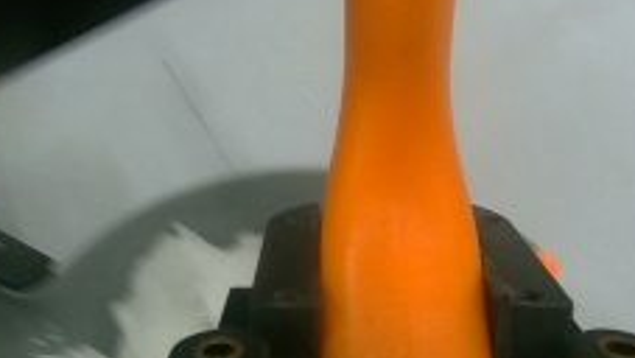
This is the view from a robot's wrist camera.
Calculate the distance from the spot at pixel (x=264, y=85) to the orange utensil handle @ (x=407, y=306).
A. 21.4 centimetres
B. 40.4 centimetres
A.
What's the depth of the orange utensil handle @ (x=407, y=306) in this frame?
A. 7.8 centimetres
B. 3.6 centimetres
A.
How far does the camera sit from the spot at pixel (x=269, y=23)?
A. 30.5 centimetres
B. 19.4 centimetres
A.
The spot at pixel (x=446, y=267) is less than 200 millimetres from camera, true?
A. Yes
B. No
A.
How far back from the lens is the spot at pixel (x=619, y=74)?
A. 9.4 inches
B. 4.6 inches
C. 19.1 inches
A.
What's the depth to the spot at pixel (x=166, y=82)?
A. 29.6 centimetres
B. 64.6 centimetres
A.
